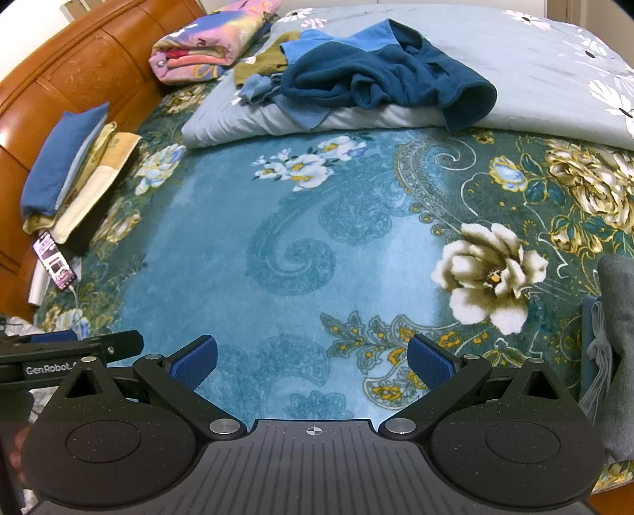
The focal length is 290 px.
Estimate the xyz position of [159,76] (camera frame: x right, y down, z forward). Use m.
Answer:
(-0.667, -0.847, 0.952)

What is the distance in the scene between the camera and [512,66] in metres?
0.461

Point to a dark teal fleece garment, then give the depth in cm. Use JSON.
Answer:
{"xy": [380, 79], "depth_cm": 46.9}

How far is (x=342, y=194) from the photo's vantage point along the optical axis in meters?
0.485

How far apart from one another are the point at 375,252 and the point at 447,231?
10.9cm

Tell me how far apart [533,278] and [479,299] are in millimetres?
89

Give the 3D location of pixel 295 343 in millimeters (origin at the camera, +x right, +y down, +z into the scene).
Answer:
(-23, 96, 382)

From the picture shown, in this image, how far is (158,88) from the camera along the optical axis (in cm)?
101.3

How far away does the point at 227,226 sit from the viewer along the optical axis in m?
0.535

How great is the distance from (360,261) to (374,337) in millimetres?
112

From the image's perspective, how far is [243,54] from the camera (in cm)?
102.7

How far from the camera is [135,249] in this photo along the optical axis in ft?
1.966

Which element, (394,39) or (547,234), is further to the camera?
(394,39)

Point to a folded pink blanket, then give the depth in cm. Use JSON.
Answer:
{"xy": [214, 39], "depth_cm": 85.1}

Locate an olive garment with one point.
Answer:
(258, 65)

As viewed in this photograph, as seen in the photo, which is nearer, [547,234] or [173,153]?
[547,234]

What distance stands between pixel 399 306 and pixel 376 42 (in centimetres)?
62.9

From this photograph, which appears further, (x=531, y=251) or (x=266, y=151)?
(x=266, y=151)

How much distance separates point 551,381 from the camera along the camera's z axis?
62 mm

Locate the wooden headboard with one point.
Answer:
[79,67]

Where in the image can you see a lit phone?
(53, 261)

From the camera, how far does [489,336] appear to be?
0.306 metres
